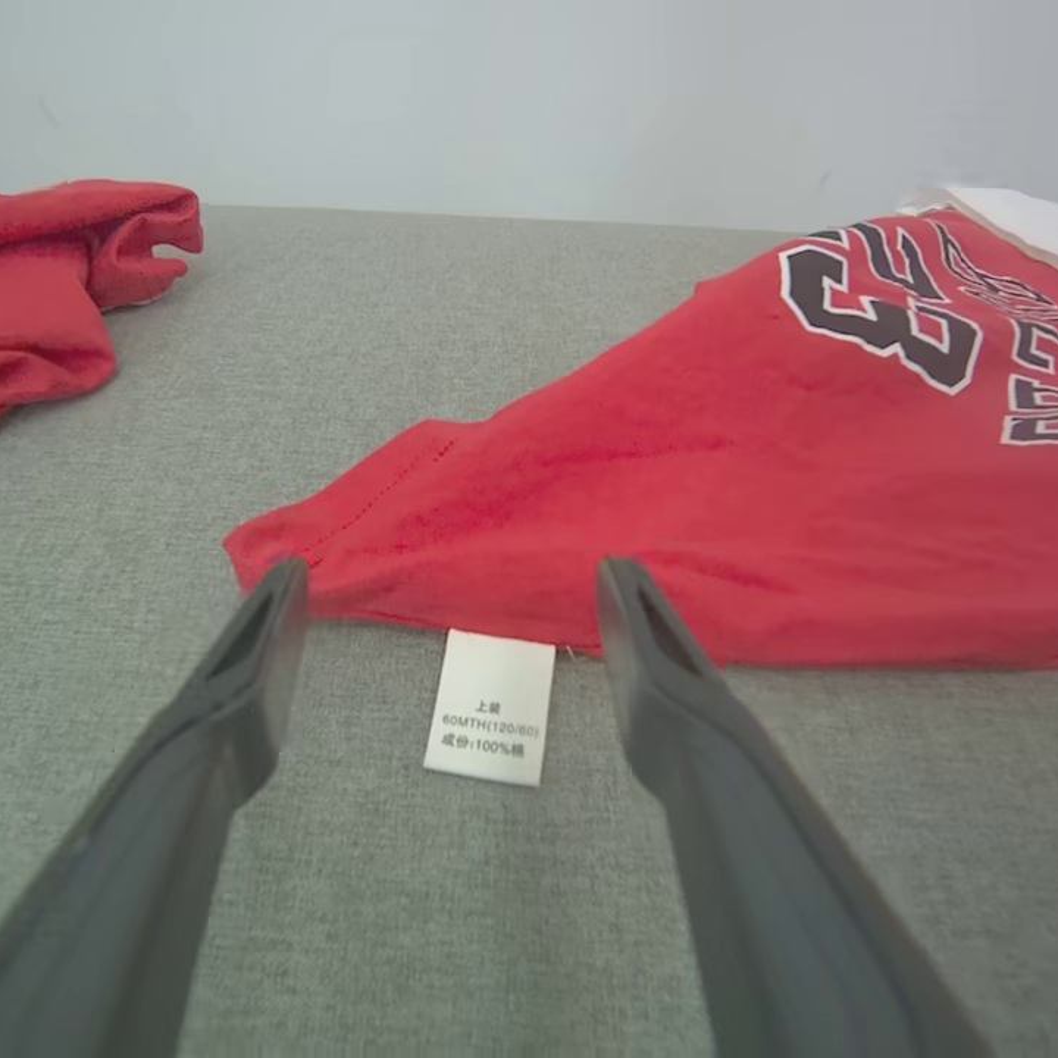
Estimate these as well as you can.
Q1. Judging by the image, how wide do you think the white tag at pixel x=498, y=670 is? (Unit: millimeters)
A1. 26 mm

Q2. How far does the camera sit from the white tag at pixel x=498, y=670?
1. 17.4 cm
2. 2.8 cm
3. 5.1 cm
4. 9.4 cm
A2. 1. 17.4 cm

